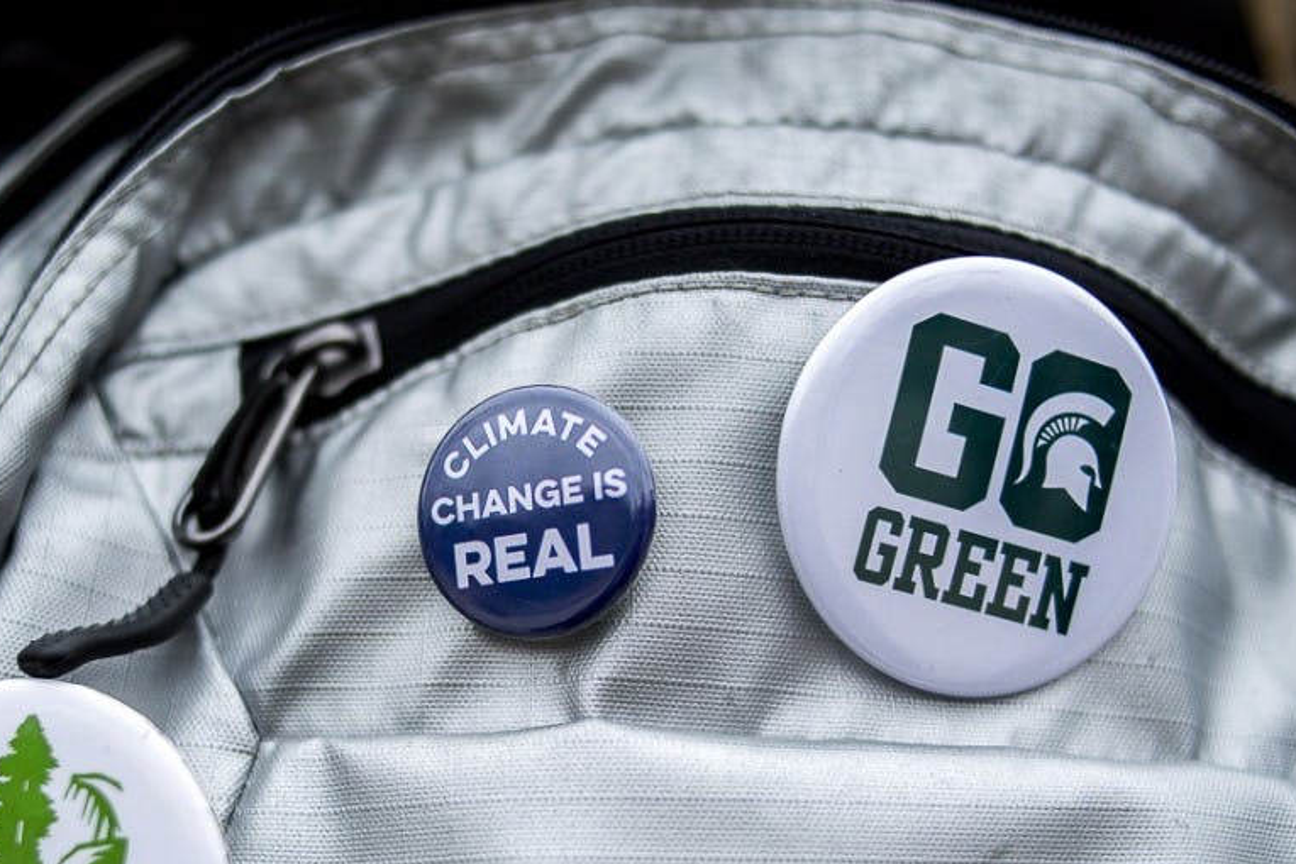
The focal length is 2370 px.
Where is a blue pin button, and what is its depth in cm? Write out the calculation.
Pixel: (537, 510)
Endpoints: (493, 629), (578, 392)
Size in the image = sqrt((578 - 493)^2 + (629 - 392)^2) = 252 px
Real size ≈ 3.2 cm
Distance = focal length * real size / size in the image = 2370 * 3.2 / 252 = 30.1 cm
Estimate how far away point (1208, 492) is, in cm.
32.7
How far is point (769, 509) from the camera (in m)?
0.307
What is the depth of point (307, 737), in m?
0.312
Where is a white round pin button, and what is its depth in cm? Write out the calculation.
Pixel: (976, 475)
Endpoints: (963, 695), (990, 258)
Size in the image = sqrt((990 - 963)^2 + (695 - 258)^2) = 438 px
Real size ≈ 5.6 cm
Distance = focal length * real size / size in the image = 2370 * 5.6 / 438 = 30.3 cm
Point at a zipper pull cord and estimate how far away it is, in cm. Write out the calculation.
Pixel: (222, 495)
Endpoints: (53, 678), (361, 319)
Size in the image = sqrt((361 - 53)^2 + (678 - 319)^2) = 473 px
Real size ≈ 6.4 cm
Distance = focal length * real size / size in the image = 2370 * 6.4 / 473 = 32.1 cm
